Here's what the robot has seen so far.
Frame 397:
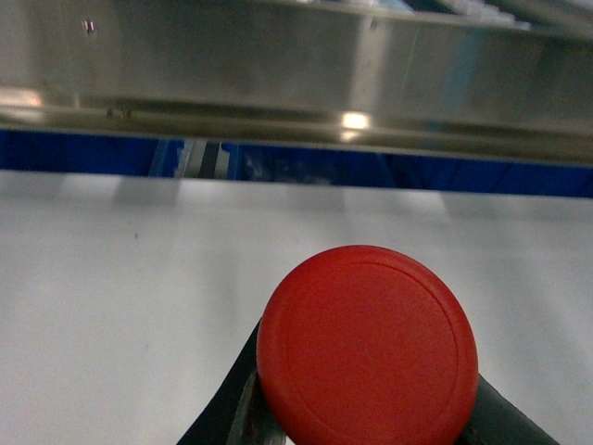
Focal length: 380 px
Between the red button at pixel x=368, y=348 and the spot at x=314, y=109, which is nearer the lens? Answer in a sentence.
Comparing the spot at x=314, y=109 and the red button at pixel x=368, y=348, the smaller distance from the camera belongs to the red button at pixel x=368, y=348.

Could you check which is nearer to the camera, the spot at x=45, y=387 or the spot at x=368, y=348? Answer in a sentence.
Between the spot at x=45, y=387 and the spot at x=368, y=348, the one more in the foreground is the spot at x=368, y=348.

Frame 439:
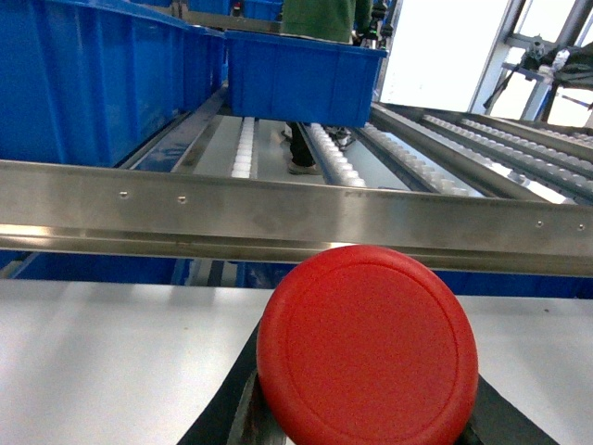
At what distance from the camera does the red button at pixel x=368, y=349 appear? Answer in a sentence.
The distance from the camera to the red button at pixel x=368, y=349 is 64 millimetres.

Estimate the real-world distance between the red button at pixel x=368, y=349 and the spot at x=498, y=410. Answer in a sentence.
The direct distance between the red button at pixel x=368, y=349 and the spot at x=498, y=410 works out to 25 millimetres.

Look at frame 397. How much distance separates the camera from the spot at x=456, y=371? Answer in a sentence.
The camera is separated from the spot at x=456, y=371 by 62 millimetres.

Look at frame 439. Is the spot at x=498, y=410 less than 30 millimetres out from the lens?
No

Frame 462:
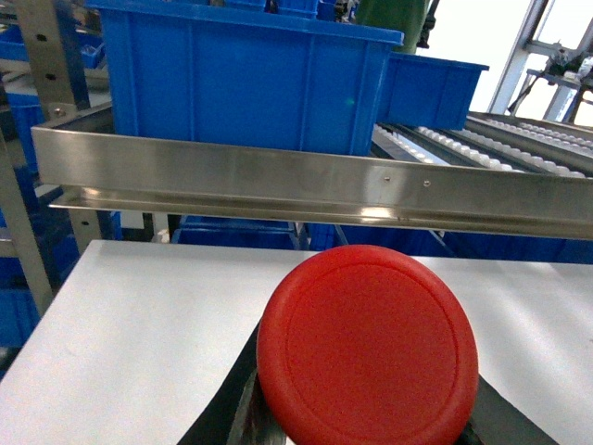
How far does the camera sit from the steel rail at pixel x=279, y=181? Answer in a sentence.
The picture puts the steel rail at pixel x=279, y=181 at a depth of 487 millimetres.

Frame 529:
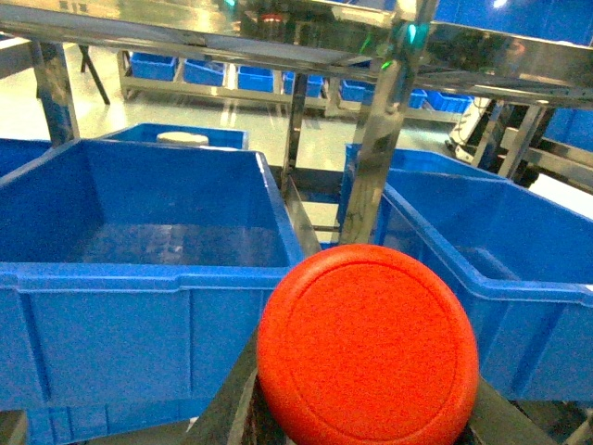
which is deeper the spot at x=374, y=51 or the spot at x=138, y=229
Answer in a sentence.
Measured from the camera, the farther of the spot at x=374, y=51 and the spot at x=138, y=229 is the spot at x=138, y=229.

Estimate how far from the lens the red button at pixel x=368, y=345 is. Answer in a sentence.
The red button at pixel x=368, y=345 sits 63 millimetres from the camera.

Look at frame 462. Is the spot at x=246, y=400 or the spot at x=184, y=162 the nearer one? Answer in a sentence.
Weighing the spot at x=246, y=400 against the spot at x=184, y=162 for camera distance, the nearer is the spot at x=246, y=400.

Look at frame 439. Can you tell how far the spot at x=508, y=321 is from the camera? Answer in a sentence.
The distance from the camera to the spot at x=508, y=321 is 517 millimetres.

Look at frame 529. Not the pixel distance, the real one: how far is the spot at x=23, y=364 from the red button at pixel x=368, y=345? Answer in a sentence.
The estimated distance from the red button at pixel x=368, y=345 to the spot at x=23, y=364 is 391 millimetres.

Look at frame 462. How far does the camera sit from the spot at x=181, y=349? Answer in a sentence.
The spot at x=181, y=349 is at a depth of 426 millimetres.

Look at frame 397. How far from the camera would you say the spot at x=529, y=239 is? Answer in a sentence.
Seen from the camera, the spot at x=529, y=239 lies at a depth of 379 millimetres.

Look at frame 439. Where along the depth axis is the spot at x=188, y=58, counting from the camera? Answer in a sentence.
The camera sees the spot at x=188, y=58 at a depth of 740 millimetres.

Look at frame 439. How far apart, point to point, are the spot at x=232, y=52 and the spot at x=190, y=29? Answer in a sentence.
Measured in 3D, the distance from the spot at x=232, y=52 to the spot at x=190, y=29 is 116 millimetres.

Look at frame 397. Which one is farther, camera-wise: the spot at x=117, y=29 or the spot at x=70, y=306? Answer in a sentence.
Comparing the spot at x=70, y=306 and the spot at x=117, y=29, the more distant object is the spot at x=70, y=306.

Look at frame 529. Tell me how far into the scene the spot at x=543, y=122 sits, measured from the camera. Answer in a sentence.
The z-distance from the camera to the spot at x=543, y=122 is 1139 millimetres.

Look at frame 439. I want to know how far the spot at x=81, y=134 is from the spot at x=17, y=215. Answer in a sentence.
The actual distance between the spot at x=81, y=134 and the spot at x=17, y=215 is close to 99 millimetres.

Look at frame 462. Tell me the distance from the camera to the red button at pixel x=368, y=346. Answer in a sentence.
Seen from the camera, the red button at pixel x=368, y=346 lies at a depth of 65 millimetres.

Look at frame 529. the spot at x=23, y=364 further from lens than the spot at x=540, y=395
No

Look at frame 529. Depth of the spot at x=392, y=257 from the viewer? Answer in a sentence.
The spot at x=392, y=257 sits 66 millimetres from the camera.

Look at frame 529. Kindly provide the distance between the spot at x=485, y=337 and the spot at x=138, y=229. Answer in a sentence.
The spot at x=485, y=337 and the spot at x=138, y=229 are 645 millimetres apart.

